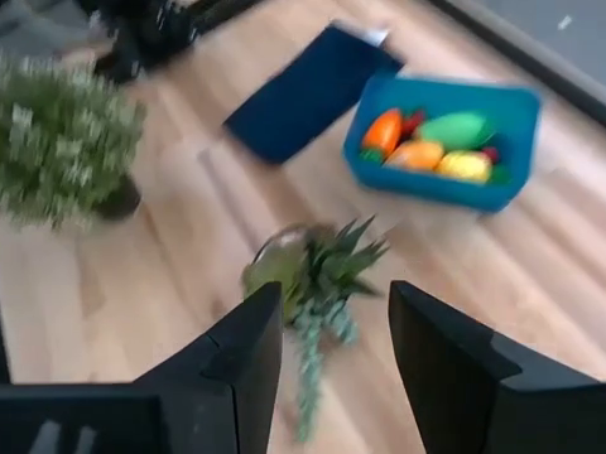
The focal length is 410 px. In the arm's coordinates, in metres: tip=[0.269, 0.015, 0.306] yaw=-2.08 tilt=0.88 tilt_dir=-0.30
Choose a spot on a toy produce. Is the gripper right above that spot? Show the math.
Toy produce: pixel (461, 130)
Spot straight below the gripper: (397, 405)
Offset right in the picture ≈ 0.099 m
Offset up in the picture ≈ 0.275 m
Picture right, in the arm's axes = (cos(yaw), sin(yaw)) = (cos(-2.08), sin(-2.08)) = (-0.487, -0.873)
Picture up, in the arm's axes = (-sin(yaw), cos(yaw)) = (0.873, -0.487)
Move = offset right × picture right + offset up × picture up = 0.099 × (-0.487, -0.873) + 0.275 × (0.873, -0.487) = (0.192, -0.220) m
Target = tip + move = (0.269, 0.015) + (0.192, -0.220) = (0.461, -0.205) m
Distance to move = √(0.192² + (-0.220)²) = 0.292 m
Lined up (within 0.02 m)? 0.292 ≥ 0.02, so no
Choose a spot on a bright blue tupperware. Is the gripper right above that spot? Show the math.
Bright blue tupperware: pixel (509, 105)
Spot straight below the gripper: (397, 405)
Offset right in the picture ≈ 0.153 m
Offset up in the picture ≈ 0.298 m
Picture right, in the arm's axes = (cos(yaw), sin(yaw)) = (cos(-2.08), sin(-2.08)) = (-0.487, -0.873)
Picture up, in the arm's axes = (-sin(yaw), cos(yaw)) = (0.873, -0.487)
Move = offset right × picture right + offset up × picture up = 0.153 × (-0.487, -0.873) + 0.298 × (0.873, -0.487) = (0.186, -0.279) m
Target = tip + move = (0.269, 0.015) + (0.186, -0.279) = (0.455, -0.264) m
Distance to move = √(0.186² + (-0.279)²) = 0.335 m
Lined up (within 0.02 m)? 0.335 ≥ 0.02, so no
